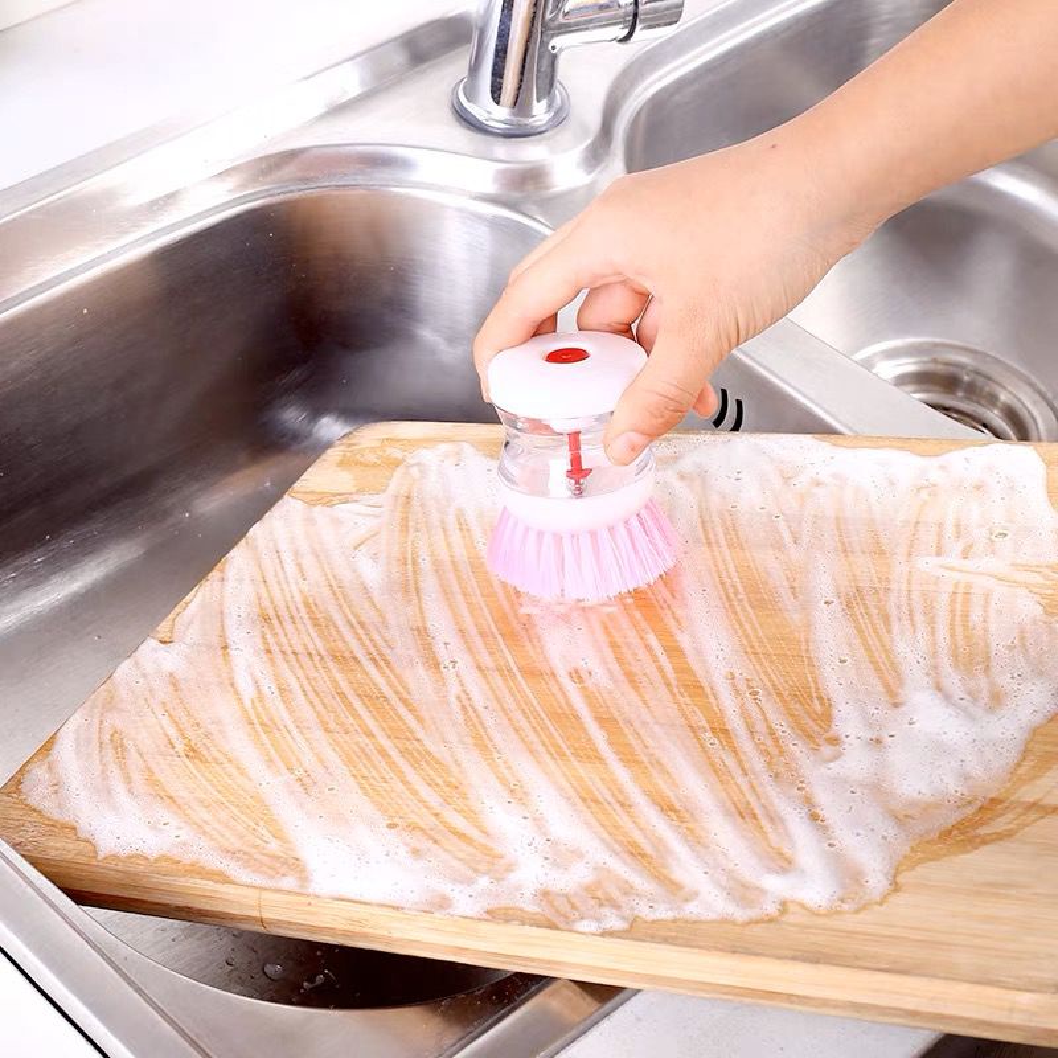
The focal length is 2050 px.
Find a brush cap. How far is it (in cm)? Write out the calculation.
Pixel: (565, 374)
Edge pixels: (488, 388), (646, 361)
Size in pixels = sqrt((646 - 488)**2 + (388 - 361)**2) = 160 px
Actual size ~ 5.4 cm
Depth = focal length * actual size / size in pixels = 2050 * 5.4 / 160 = 69.2 cm
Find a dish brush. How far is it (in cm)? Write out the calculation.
Pixel: (573, 474)
Edge pixels: (554, 336), (589, 601)
Size in pixels = sqrt((589 - 554)**2 + (601 - 336)**2) = 267 px
Actual size ~ 9.4 cm
Depth = focal length * actual size / size in pixels = 2050 * 9.4 / 267 = 72.2 cm
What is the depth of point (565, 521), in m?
0.720
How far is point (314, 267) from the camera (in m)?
0.924
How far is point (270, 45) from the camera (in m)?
0.949
